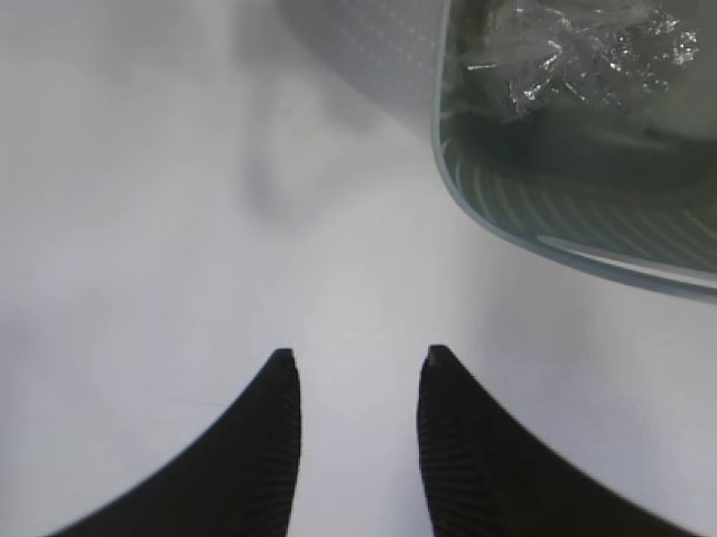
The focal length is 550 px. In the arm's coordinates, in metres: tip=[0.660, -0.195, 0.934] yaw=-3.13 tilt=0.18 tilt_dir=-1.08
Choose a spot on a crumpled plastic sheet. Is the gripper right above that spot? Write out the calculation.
Crumpled plastic sheet: pixel (583, 50)
Going straight down, the gripper lands at: (374, 225)
Offset right in the image: about 0.077 m
Offset up in the image: about 0.073 m
Image right, in the arm's axes = (cos(yaw), sin(yaw)) = (cos(-3.13), sin(-3.13)) = (-1.000, -0.012)
Image up, in the arm's axes = (-sin(yaw), cos(yaw)) = (0.012, -1.000)
Move = offset right * image right + offset up * image up = 0.077 * (-1.000, -0.012) + 0.073 * (0.012, -1.000) = (-0.076, -0.074) m
Target = tip + move = (0.660, -0.195) + (-0.076, -0.074) = (0.584, -0.269) m
Distance to move = sqrt((-0.076)^2 + (-0.074)^2) = 0.106 m
Lined up (within 0.02 m)? 0.106 >= 0.02, so no
